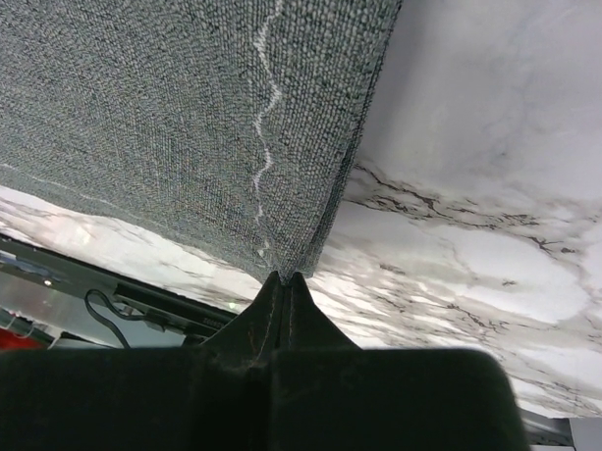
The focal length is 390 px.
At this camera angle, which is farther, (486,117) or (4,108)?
(4,108)

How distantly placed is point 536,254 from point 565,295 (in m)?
0.03

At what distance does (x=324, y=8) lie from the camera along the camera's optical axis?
0.07 metres

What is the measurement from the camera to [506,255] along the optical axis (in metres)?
0.13

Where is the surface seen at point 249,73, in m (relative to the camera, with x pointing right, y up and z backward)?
(-0.012, 0.037, -0.092)

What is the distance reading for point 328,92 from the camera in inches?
3.51

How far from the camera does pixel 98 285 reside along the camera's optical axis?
0.34 m

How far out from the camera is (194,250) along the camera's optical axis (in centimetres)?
20.8

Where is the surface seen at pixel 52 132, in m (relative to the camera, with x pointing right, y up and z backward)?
(-0.093, 0.035, -0.144)

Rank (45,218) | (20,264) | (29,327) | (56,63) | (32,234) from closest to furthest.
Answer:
(56,63), (45,218), (32,234), (20,264), (29,327)

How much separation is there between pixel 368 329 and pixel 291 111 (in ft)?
0.58

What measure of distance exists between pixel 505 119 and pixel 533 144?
11 millimetres

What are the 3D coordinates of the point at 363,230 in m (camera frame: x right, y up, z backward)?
(0.023, -0.002, -0.143)

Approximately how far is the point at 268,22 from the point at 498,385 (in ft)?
0.25

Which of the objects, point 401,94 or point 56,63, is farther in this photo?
point 56,63

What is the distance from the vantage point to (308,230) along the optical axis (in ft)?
0.46

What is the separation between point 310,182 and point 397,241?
0.04 meters

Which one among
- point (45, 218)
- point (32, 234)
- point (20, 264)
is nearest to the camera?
point (45, 218)

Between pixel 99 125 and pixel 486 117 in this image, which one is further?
pixel 99 125

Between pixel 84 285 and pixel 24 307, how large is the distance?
0.39 m

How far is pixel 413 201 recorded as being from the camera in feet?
0.39

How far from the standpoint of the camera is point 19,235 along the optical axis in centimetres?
28.6

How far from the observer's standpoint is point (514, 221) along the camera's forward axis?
114 millimetres
